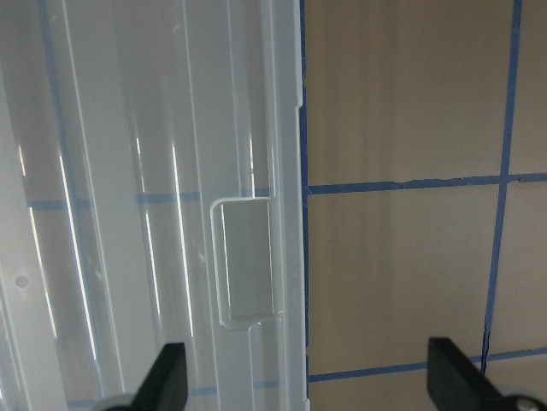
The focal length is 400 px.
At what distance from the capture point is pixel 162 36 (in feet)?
1.252

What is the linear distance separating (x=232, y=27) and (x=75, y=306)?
337 millimetres

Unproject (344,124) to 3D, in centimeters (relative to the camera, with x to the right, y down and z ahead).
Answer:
(7.4, -8.6, 42.4)

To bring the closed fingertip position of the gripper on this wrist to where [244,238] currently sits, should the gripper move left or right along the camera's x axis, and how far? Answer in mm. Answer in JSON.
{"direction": "left", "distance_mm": 45}

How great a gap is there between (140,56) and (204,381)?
1.211 ft

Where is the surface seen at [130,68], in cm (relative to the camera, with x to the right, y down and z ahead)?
(-14.0, -13.2, 38.5)

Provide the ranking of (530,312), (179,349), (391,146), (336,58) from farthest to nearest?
1. (530,312)
2. (391,146)
3. (336,58)
4. (179,349)

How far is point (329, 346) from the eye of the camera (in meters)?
0.485

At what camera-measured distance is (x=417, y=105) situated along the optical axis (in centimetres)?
42.8

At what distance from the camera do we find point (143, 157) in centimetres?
40.6

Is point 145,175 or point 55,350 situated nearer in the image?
point 145,175

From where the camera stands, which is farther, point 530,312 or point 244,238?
point 530,312

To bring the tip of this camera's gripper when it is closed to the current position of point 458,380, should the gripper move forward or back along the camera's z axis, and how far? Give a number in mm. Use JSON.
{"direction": "back", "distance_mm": 40}

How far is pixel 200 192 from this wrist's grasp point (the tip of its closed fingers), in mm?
286

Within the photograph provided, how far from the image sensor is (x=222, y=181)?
1.384 ft

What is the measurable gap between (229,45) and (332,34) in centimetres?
10.4

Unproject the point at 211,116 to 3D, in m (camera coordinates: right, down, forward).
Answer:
(-0.065, -0.091, 0.405)

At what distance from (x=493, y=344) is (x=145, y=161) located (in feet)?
1.596

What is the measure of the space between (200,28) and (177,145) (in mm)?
115

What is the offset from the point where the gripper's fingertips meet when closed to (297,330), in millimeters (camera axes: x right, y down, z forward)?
(5, 37, 139)

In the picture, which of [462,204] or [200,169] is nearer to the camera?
[200,169]

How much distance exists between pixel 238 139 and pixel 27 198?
0.723 ft

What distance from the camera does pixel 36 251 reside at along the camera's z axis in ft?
1.358

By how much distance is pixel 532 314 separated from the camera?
512mm

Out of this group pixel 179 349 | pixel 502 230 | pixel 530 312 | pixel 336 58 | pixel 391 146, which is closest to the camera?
pixel 179 349

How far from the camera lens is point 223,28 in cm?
38.6

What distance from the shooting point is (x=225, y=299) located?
0.454m
